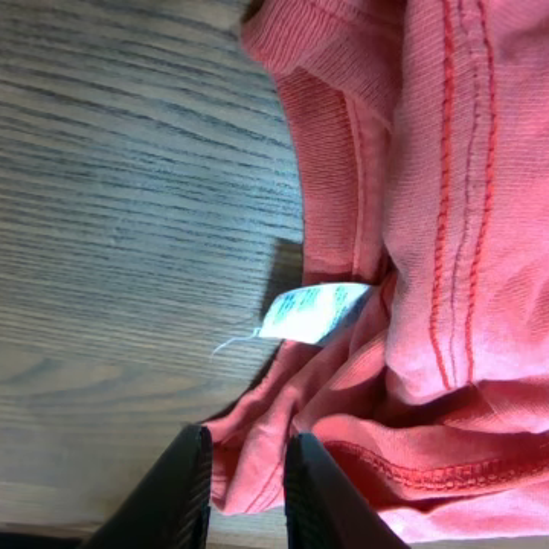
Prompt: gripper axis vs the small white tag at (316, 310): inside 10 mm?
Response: No

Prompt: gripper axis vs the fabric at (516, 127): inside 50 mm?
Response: No

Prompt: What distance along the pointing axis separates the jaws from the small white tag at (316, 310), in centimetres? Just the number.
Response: 6.2

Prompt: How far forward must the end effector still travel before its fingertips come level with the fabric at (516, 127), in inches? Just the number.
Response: 0.8

